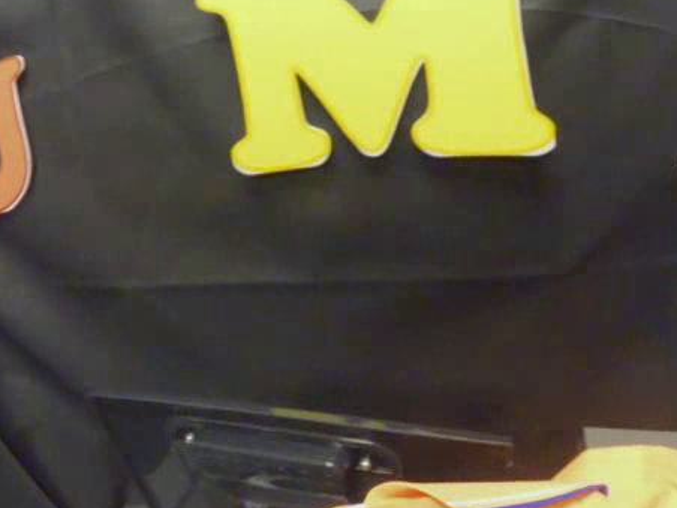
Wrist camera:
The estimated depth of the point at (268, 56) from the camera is 50.1 cm.
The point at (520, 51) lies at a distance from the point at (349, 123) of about 21.2 cm.
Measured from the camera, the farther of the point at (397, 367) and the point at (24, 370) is the point at (24, 370).
